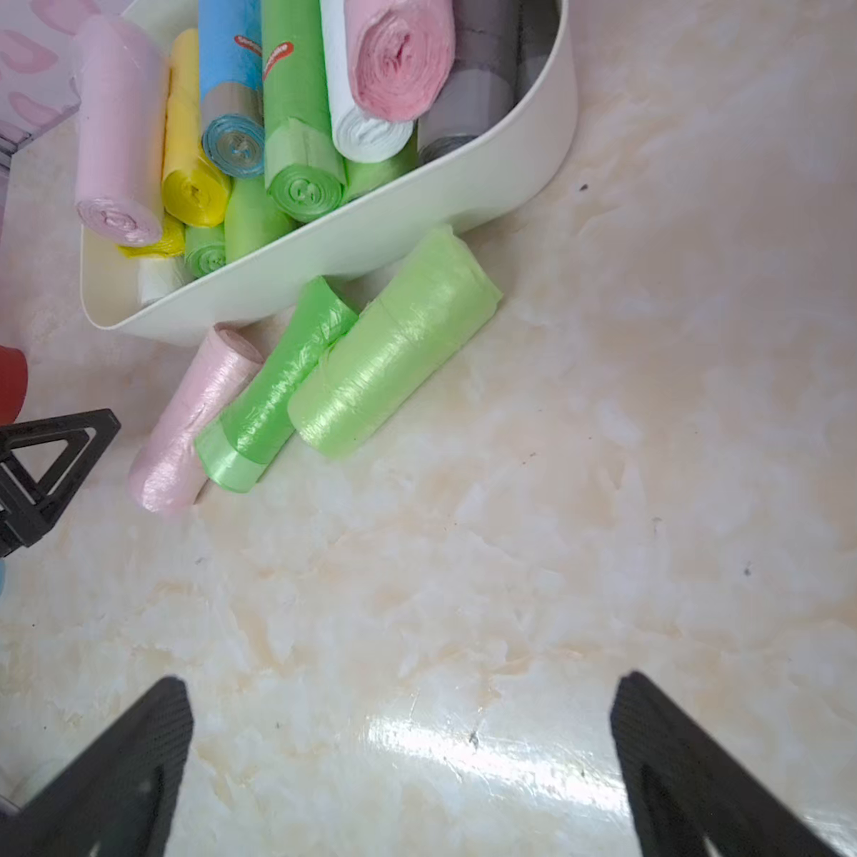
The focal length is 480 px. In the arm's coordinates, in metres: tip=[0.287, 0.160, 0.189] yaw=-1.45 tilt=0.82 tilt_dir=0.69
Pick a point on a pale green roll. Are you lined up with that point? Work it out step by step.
Pale green roll: at (205, 239)
Spot straight below the gripper: (566, 602)
Error right in the image: about -0.229 m
Error up in the image: about 0.229 m
Image right, in the arm's axes = (cos(yaw), sin(yaw)) = (cos(-1.45), sin(-1.45)) = (0.121, -0.993)
Image up, in the arm's axes = (-sin(yaw), cos(yaw)) = (0.993, 0.121)
Move = error right * image right + error up * image up = -0.229 * (0.121, -0.993) + 0.229 * (0.993, 0.121) = (0.200, 0.255) m
Goal = tip + move = (0.287, 0.160) + (0.200, 0.255) = (0.487, 0.415) m
Distance to move = sqrt(0.200^2 + 0.255^2) = 0.324 m
Lined up (within 0.02 m)? 0.324 >= 0.02, so no
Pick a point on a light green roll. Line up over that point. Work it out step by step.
Light green roll: at (438, 301)
Spot straight below the gripper: (566, 602)
Error right in the image: about -0.046 m
Error up in the image: about 0.144 m
Image right, in the arm's axes = (cos(yaw), sin(yaw)) = (cos(-1.45), sin(-1.45)) = (0.121, -0.993)
Image up, in the arm's axes = (-sin(yaw), cos(yaw)) = (0.993, 0.121)
Move = error right * image right + error up * image up = -0.046 * (0.121, -0.993) + 0.144 * (0.993, 0.121) = (0.137, 0.063) m
Goal = tip + move = (0.287, 0.160) + (0.137, 0.063) = (0.424, 0.223) m
Distance to move = sqrt(0.137^2 + 0.063^2) = 0.151 m
Lined up before moving (within 0.02 m)? 0.151 >= 0.02, so no
